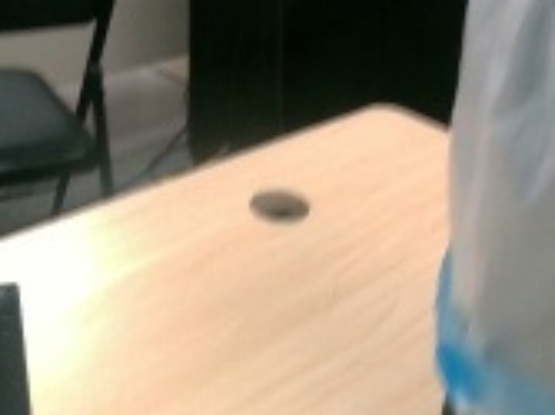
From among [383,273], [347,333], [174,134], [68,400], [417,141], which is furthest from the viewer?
[174,134]

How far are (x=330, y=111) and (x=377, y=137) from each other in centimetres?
104.2

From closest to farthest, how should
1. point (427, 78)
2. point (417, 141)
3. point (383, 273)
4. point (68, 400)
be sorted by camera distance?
point (68, 400) → point (383, 273) → point (417, 141) → point (427, 78)

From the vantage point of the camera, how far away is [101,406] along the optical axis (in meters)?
0.397

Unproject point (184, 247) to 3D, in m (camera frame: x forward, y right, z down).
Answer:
(0.538, -0.070, 0.030)

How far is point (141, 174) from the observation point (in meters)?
1.979

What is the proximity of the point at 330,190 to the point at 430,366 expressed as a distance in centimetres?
21.9

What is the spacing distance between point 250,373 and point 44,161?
32.42 inches

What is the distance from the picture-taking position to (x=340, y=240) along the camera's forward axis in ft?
1.865

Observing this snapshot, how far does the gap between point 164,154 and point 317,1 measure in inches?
26.01

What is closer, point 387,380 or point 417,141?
point 387,380

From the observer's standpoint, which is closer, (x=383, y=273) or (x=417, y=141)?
(x=383, y=273)

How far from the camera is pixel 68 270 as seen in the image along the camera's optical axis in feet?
1.639

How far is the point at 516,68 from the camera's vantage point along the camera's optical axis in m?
0.212

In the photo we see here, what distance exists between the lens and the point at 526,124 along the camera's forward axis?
0.700 ft

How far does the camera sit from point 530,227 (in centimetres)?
21.9

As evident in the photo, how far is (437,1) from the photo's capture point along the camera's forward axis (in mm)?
1466

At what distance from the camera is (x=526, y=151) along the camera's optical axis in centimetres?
21.5

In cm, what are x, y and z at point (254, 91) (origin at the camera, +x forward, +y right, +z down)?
(175.6, -5.9, -27.3)

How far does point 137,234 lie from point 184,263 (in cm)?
5.0

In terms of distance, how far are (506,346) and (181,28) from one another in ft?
6.120

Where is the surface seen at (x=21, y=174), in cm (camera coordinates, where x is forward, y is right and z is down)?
(113.3, -40.8, -5.2)
